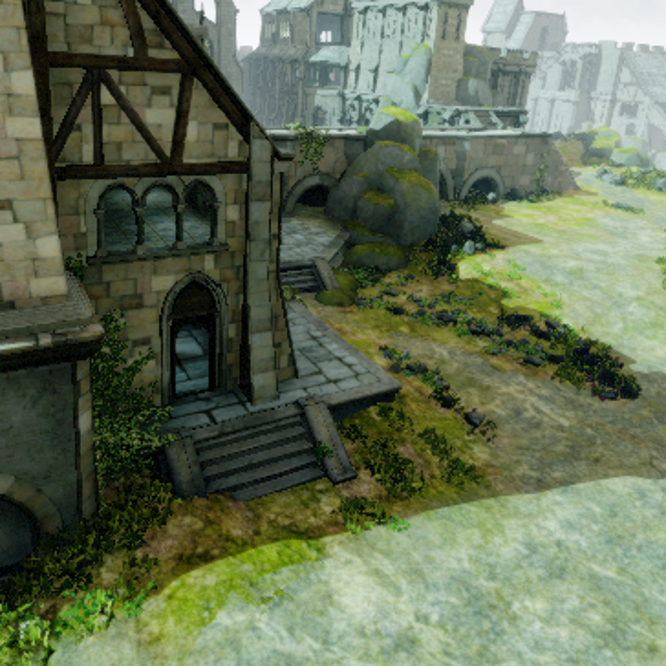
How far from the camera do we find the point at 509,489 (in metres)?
16.3

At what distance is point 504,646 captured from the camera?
39.9ft

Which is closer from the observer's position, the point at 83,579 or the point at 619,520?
the point at 83,579

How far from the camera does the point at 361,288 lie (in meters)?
28.3

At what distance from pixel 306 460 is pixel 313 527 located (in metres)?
2.03

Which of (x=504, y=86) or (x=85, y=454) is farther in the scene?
(x=504, y=86)

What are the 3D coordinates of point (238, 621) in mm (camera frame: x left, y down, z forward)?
(1750, 5172, 11764)

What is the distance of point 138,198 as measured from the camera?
44.0 feet

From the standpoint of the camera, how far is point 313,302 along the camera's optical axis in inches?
1030

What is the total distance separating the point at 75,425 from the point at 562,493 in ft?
39.8

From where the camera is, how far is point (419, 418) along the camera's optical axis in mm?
18451

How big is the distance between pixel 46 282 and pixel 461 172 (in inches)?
1395

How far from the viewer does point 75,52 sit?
1146 centimetres

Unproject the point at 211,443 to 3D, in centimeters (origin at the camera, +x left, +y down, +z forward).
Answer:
(306, 265, 1526)

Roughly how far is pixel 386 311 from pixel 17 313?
1747 centimetres

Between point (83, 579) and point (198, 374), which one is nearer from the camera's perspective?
point (83, 579)

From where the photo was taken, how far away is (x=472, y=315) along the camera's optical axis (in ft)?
86.5

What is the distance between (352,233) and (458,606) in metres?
22.8

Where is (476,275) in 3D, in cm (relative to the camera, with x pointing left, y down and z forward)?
(-716, -305, 2927)

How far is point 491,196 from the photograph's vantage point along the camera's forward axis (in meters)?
41.7

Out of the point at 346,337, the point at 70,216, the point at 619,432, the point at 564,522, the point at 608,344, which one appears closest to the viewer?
the point at 70,216

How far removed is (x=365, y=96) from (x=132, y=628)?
180ft

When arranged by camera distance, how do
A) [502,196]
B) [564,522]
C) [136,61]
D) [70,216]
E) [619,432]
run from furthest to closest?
[502,196] > [619,432] > [564,522] > [70,216] > [136,61]
